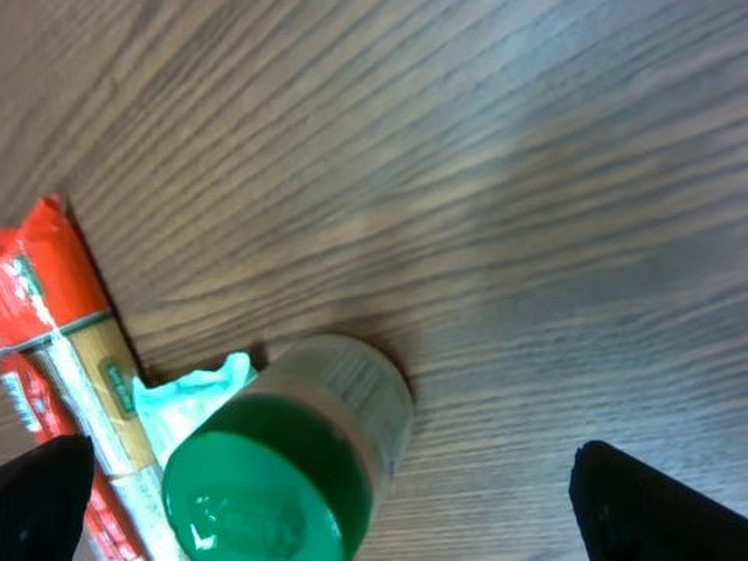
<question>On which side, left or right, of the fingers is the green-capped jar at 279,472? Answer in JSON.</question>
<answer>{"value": "left"}</answer>
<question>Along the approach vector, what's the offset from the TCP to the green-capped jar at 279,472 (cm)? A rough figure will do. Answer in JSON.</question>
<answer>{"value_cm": 3}</answer>
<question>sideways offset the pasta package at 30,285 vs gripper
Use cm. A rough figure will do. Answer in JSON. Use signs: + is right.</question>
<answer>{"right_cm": -15}</answer>
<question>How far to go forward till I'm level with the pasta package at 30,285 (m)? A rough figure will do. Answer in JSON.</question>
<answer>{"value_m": 0.15}</answer>
